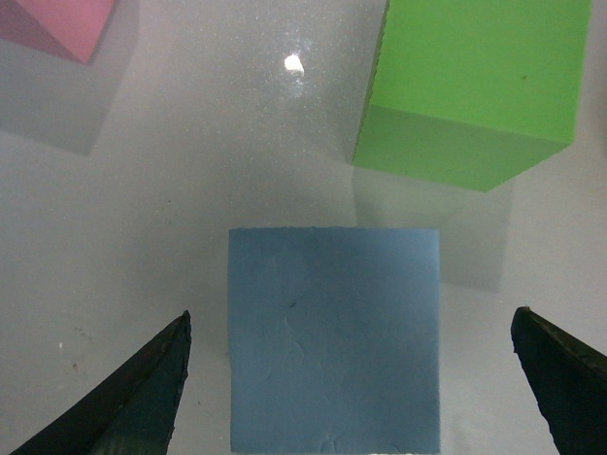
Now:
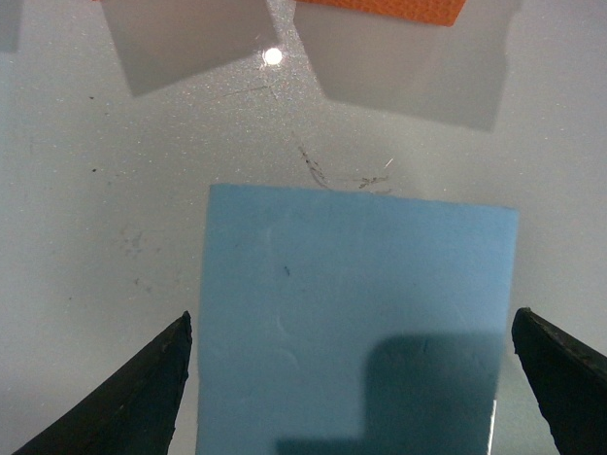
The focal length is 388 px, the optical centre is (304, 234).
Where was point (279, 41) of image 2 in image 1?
out of view
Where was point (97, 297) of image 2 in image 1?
out of view
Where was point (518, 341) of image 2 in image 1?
on the gripper
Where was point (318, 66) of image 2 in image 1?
out of view
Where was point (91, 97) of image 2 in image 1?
out of view
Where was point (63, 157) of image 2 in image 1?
out of view
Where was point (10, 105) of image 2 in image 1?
out of view
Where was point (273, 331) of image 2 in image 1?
moved
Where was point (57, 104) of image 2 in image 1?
out of view
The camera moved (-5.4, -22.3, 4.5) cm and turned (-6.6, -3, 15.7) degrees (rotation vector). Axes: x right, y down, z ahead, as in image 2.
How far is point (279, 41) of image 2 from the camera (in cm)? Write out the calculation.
In image 1: out of view, so can't triangulate
Depth ≈ 14.3 cm
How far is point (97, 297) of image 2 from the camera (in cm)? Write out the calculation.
In image 1: out of view, so can't triangulate
Depth ≈ 14.9 cm
